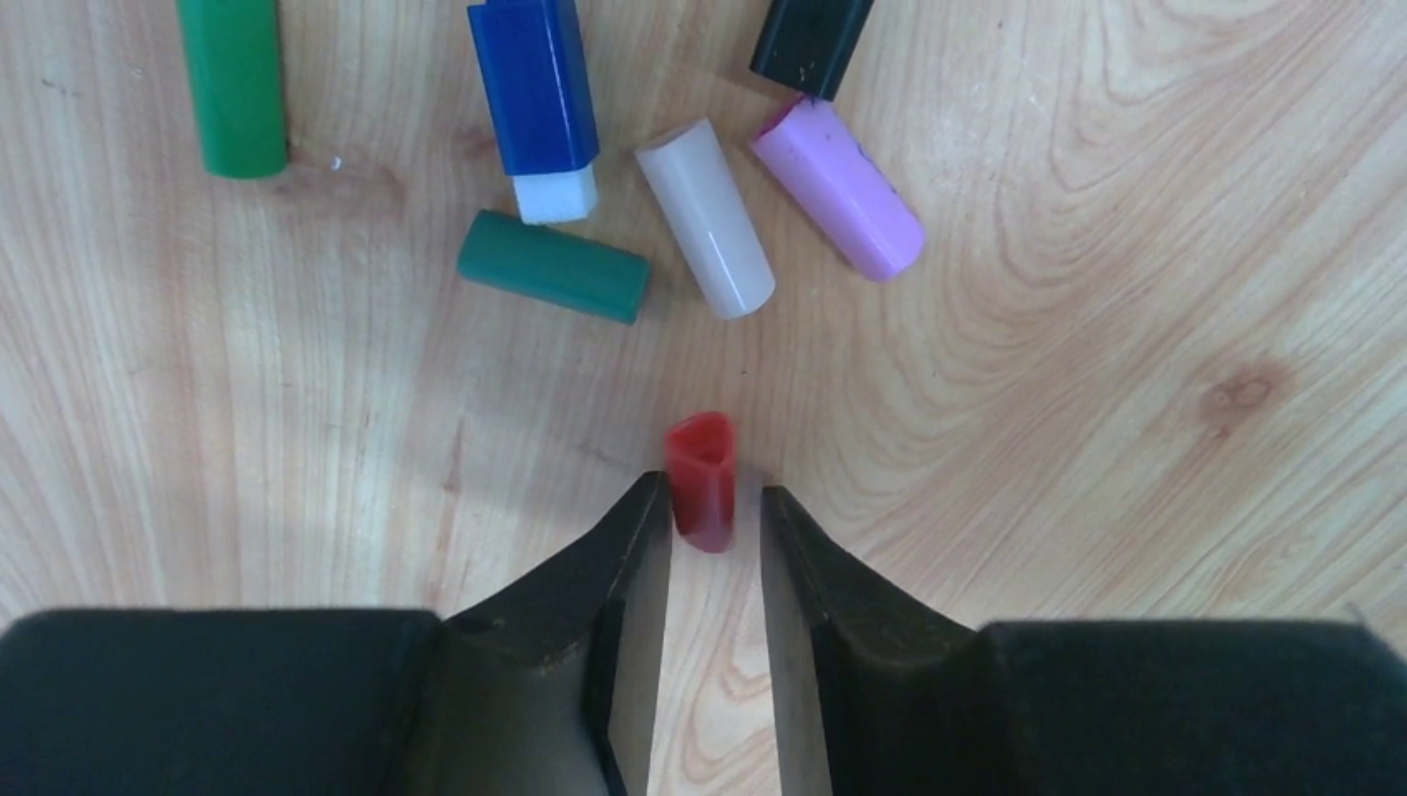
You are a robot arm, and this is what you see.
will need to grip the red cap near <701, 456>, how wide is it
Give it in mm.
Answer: Approx. 12mm.
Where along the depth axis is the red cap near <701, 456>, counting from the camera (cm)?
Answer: Approx. 14cm.
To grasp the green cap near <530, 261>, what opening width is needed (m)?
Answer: Approx. 0.01m.
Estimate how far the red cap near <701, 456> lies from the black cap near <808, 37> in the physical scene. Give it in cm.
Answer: Approx. 7cm.
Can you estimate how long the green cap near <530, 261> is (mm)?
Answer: Approx. 31mm.
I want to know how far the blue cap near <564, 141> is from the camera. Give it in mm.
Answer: Approx. 105mm.
